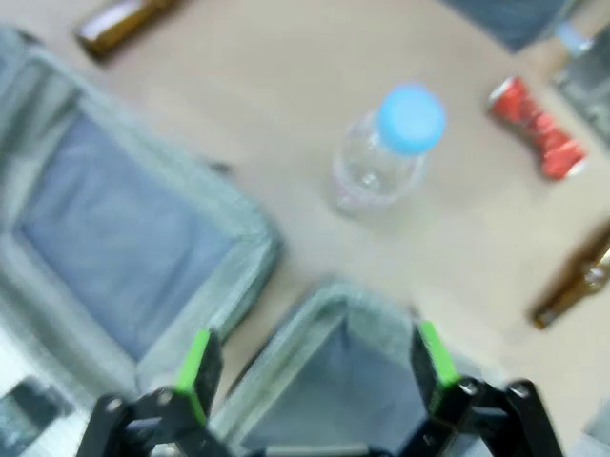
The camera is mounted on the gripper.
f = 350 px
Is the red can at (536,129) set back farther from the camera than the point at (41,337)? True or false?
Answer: true
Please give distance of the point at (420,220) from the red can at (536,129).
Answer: roughly 161 mm
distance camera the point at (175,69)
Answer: roughly 328 mm
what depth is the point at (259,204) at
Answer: roughly 317 mm
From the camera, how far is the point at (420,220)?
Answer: roughly 317 mm
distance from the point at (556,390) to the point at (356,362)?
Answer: roughly 253 mm
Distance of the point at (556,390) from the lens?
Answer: roughly 298 mm
